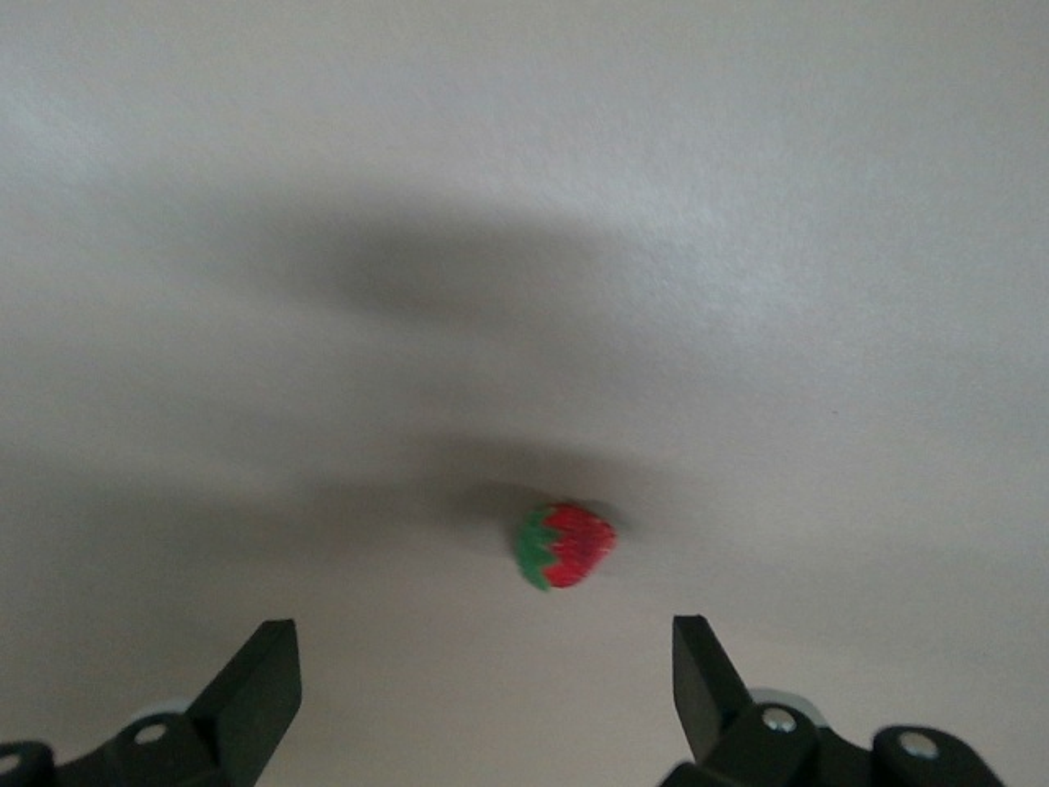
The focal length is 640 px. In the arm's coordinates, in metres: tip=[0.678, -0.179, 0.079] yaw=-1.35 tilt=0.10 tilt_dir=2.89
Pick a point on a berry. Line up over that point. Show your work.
Berry: at (566, 548)
Spot straight below the gripper: (507, 509)
Error right in the picture ≈ 0.021 m
Error up in the picture ≈ -0.005 m
Picture right, in the arm's axes = (cos(yaw), sin(yaw)) = (cos(-1.35), sin(-1.35)) = (0.219, -0.976)
Picture up, in the arm's axes = (-sin(yaw), cos(yaw)) = (0.976, 0.219)
Move = error right * picture right + error up * picture up = 0.021 * (0.219, -0.976) + (-0.005) * (0.976, 0.219) = (0.000, -0.022) m
Goal = tip + move = (0.678, -0.179) + (0.000, -0.022) = (0.678, -0.201) m
Length of the move = sqrt(0.000^2 + (-0.022)^2) = 0.022 m
Lined up already (within 0.02 m)? 0.022 >= 0.02, so no
